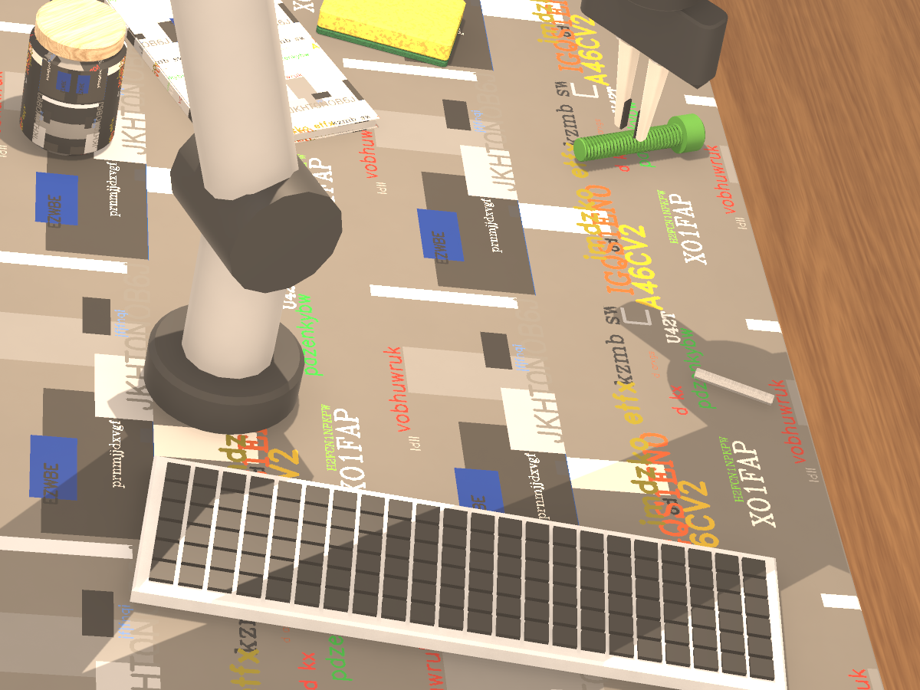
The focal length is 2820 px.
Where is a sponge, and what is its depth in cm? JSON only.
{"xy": [395, 26], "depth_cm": 234.0}
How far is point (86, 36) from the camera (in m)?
2.101
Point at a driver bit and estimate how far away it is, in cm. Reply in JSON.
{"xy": [734, 386], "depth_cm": 209.5}
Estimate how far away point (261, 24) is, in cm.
174.2
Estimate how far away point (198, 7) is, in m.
1.717
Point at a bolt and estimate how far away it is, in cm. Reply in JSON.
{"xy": [658, 137], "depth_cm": 229.7}
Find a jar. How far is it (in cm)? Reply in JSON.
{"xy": [73, 77], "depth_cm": 210.3}
